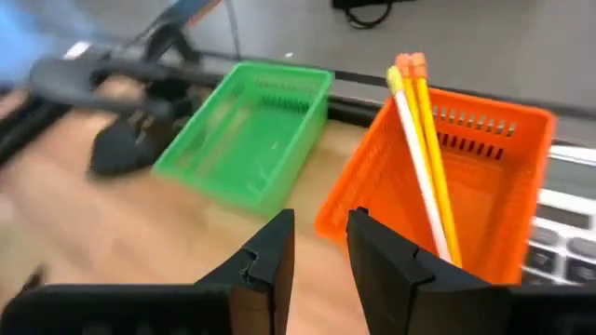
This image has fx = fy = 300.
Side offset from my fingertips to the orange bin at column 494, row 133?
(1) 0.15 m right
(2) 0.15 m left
1
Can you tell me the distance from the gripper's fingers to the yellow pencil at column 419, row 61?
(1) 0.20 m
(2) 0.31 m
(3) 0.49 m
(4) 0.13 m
1
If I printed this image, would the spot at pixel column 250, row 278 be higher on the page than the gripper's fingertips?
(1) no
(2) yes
1
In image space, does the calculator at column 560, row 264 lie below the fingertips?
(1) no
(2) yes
2
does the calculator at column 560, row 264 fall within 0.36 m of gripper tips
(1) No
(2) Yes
2
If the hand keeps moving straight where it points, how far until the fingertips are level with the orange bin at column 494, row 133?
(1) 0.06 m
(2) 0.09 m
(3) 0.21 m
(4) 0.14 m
4
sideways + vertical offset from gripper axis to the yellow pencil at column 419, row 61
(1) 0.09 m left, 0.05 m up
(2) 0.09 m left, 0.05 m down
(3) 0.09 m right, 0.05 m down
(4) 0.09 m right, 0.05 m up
4
